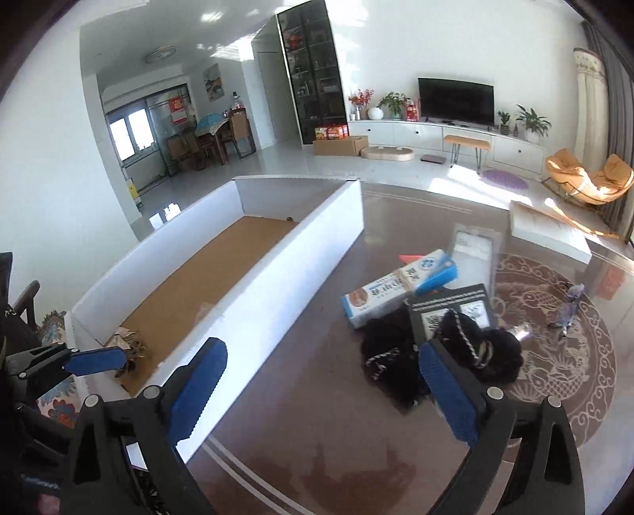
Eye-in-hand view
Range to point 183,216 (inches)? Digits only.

17.0

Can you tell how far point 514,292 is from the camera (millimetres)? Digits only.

253

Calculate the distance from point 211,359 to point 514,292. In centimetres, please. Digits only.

34.7

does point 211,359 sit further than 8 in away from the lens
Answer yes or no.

No.

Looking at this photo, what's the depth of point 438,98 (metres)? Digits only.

1.993

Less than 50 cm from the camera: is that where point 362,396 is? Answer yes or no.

Yes.

